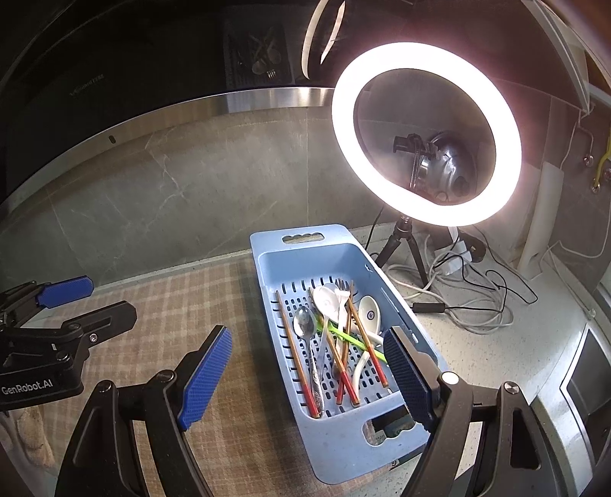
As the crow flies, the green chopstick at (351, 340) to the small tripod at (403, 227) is 203 millimetres.
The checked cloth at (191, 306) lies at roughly 342 millimetres from the camera.
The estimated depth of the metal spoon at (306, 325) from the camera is 336 millimetres.
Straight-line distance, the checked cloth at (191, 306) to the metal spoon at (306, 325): 184 millimetres.
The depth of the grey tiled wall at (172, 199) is 390 millimetres.
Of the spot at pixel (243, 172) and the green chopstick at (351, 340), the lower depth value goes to the green chopstick at (351, 340).
